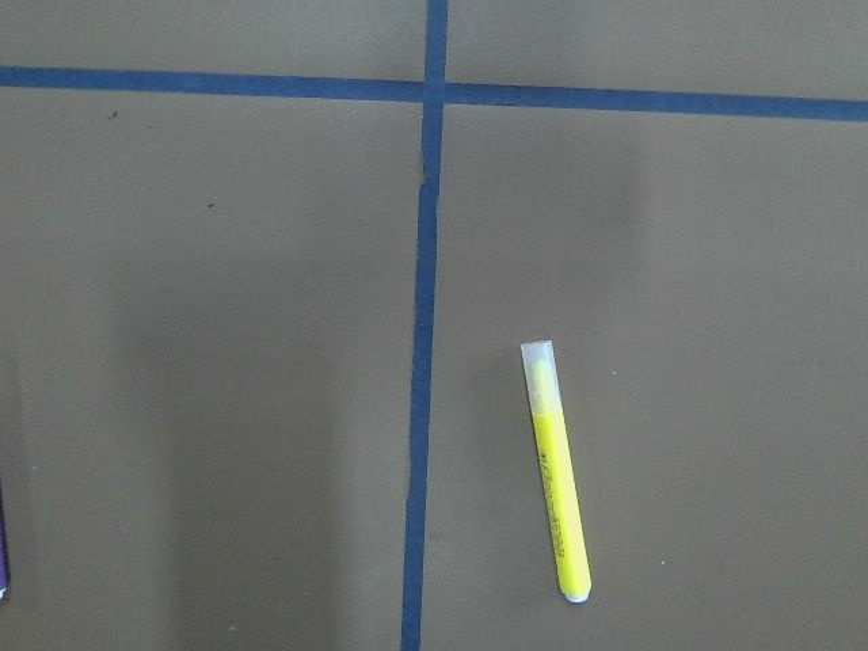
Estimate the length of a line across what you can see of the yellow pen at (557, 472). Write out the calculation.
Real span ≈ 13.5 cm
Endpoints: (536, 342), (578, 602)
Apparent span = √((578 - 536)² + (602 - 342)²) = 263 px
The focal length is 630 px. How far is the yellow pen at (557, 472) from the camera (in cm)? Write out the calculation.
Distance = focal length × real span / apparent span = 630 × 13.5 / 263 = 32.3 cm
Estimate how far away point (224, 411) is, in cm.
32.3
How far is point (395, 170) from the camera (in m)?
0.32
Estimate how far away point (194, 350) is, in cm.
32.1
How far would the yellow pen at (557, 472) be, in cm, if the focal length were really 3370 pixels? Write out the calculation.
Distance = focal length × real span / apparent span = 3370 × 13.5 / 263 = 173.0 cm
